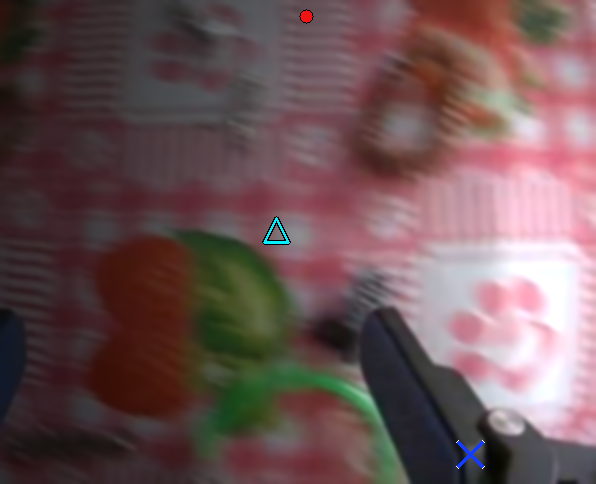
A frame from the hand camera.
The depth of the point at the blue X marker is three inches.
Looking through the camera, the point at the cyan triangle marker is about eight inches away.
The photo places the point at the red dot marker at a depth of nine inches.
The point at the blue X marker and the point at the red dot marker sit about eight inches from each other.
